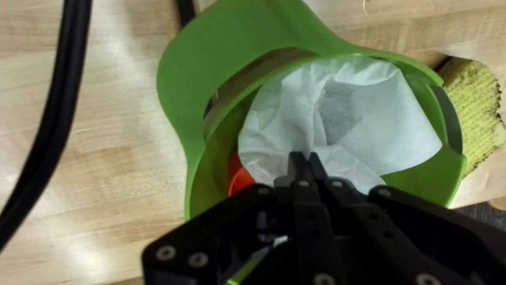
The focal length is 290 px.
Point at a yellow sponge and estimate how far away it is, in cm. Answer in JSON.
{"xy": [474, 115], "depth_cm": 25.5}
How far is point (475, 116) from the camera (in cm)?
25.5
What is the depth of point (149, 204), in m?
0.260
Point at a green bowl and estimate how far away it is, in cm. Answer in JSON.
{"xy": [245, 34], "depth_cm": 13.3}
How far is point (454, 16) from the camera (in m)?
0.240
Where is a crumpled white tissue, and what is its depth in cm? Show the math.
Pixel: (379, 136)
Edges: (250, 174), (408, 86)
Apparent size = √((408 - 250)² + (174 - 86)²) = 181 px
Real size ≈ 10.9 cm
Depth = focal length · real size / apparent size = 290 · 10.9 / 181 = 17.5 cm
